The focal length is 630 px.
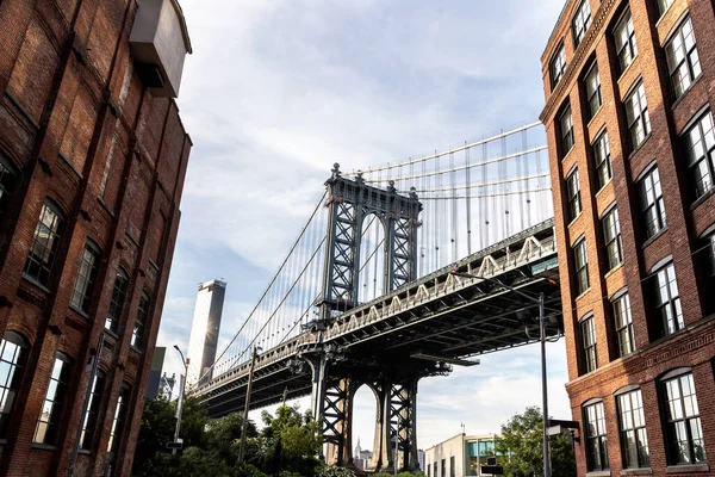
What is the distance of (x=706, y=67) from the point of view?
16.4 m

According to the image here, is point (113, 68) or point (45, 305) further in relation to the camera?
point (113, 68)

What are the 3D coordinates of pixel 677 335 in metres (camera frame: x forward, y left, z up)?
(16.55, -8.44, -2.56)

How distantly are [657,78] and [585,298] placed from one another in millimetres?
8519

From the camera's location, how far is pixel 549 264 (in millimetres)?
34906

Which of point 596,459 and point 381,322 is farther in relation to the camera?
point 381,322

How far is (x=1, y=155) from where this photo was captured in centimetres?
1561

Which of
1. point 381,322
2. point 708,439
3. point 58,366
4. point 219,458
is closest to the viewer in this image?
point 708,439

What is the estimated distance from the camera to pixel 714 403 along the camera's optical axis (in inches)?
586

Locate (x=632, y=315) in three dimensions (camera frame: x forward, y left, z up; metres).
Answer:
(19.62, -8.59, -2.40)

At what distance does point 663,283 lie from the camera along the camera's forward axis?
18.2 meters

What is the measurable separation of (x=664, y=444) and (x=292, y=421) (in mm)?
31961

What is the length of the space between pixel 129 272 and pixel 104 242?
9.73ft

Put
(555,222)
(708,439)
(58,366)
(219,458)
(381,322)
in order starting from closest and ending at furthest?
(708,439), (58,366), (555,222), (219,458), (381,322)

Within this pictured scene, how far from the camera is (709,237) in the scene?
16.1 metres

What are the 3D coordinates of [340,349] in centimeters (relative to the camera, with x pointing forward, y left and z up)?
(6228, 172, -1106)

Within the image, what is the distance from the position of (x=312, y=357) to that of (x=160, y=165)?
4200cm

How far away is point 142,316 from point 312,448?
809 inches

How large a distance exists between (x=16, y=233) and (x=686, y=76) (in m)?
18.5

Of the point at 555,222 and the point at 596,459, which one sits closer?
the point at 596,459

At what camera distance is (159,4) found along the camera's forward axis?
24.0 metres

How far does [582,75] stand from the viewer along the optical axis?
1016 inches

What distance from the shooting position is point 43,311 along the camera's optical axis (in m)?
17.6
